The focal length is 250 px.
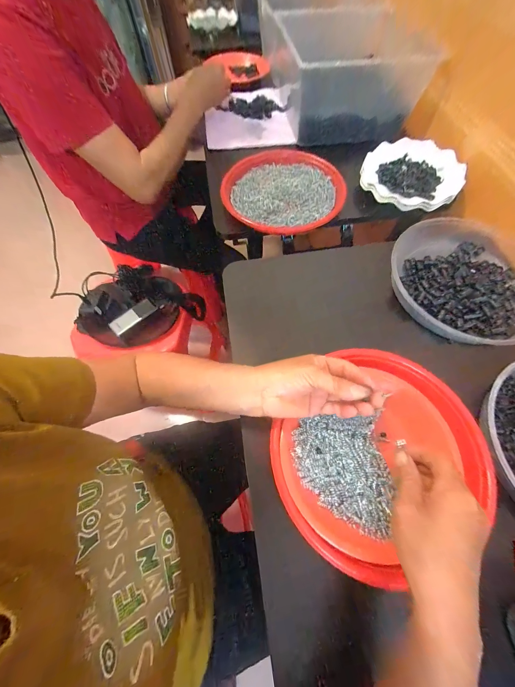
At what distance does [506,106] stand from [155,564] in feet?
3.229

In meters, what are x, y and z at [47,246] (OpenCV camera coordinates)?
(-0.533, -0.247, 0.639)

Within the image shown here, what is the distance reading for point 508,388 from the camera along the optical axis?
1.079ft

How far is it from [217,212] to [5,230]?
53.1 cm

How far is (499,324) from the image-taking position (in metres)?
0.377

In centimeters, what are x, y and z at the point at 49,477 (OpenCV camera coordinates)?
(-17.6, 11.3, 21.2)

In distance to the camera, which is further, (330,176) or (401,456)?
(330,176)

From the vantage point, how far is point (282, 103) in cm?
75.3

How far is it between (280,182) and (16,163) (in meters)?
0.533

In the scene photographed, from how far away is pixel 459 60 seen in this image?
1.585ft

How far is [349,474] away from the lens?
284mm

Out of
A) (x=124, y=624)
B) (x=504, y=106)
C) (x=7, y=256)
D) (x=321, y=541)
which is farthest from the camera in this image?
(x=7, y=256)

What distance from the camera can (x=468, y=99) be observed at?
53.0 centimetres

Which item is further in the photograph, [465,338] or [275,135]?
[275,135]

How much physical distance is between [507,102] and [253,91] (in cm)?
61.9

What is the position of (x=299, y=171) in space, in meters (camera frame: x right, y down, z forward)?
(0.092, -0.372, 0.545)

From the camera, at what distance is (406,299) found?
0.390 meters

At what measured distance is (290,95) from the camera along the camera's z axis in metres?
0.725

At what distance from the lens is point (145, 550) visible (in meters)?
0.249

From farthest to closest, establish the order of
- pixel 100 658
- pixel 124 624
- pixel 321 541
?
pixel 321 541, pixel 124 624, pixel 100 658

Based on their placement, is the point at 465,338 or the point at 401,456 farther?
the point at 465,338

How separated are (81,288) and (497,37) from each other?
1033mm

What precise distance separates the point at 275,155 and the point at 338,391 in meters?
0.569
